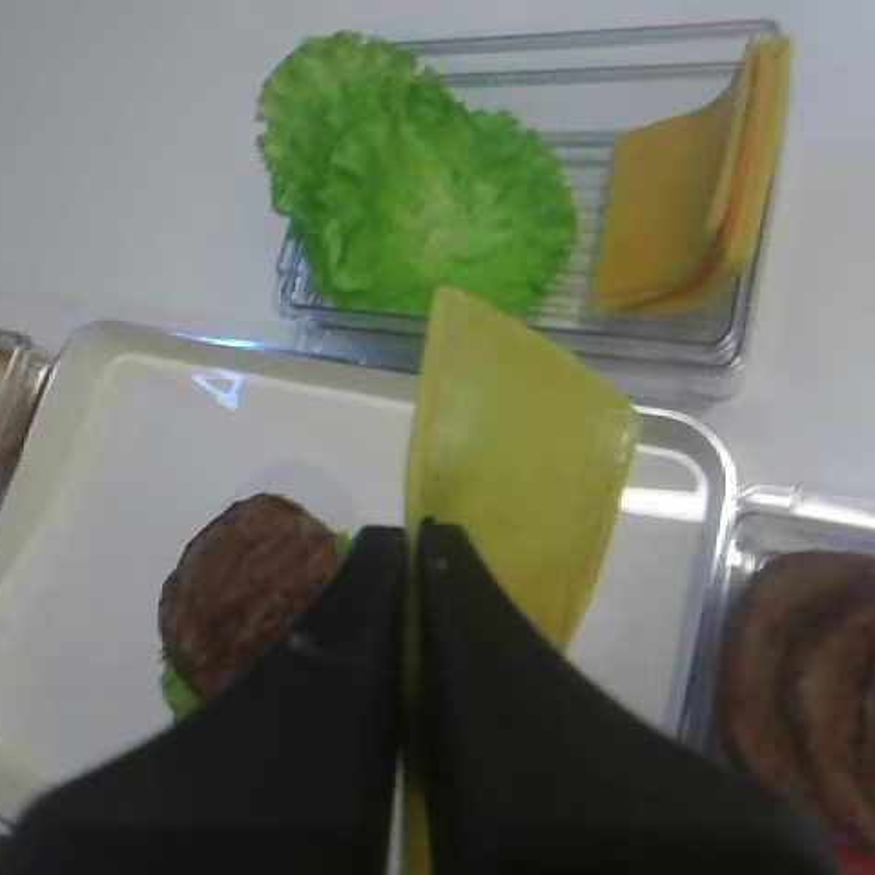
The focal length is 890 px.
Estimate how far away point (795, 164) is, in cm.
38.9
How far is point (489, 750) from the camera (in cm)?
6.4
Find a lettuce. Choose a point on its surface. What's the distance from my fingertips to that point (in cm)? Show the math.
Where the fingertips would meet: pixel (411, 592), depth ≈ 12.2 cm
Lettuce: pixel (416, 192), depth ≈ 40.9 cm
Ahead = object depth − fingertip depth = 40.9 − 12.2 = 28.7 cm
Right of the fingertips ≈ 0.1 cm
Down from the fingertips ≈ -12.5 cm
Total distance = √(ahead² + right² + down²) = √(28.7² + 0.1² + (-12.5)²) = 31.3 cm
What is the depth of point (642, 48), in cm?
44.0
